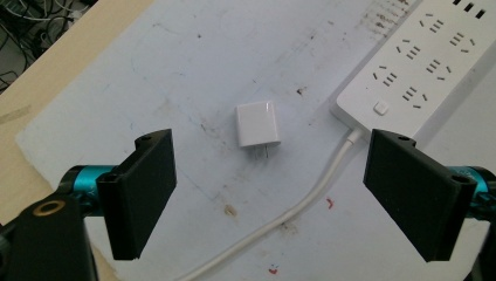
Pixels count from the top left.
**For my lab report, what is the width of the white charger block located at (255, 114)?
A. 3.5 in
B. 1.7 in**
B

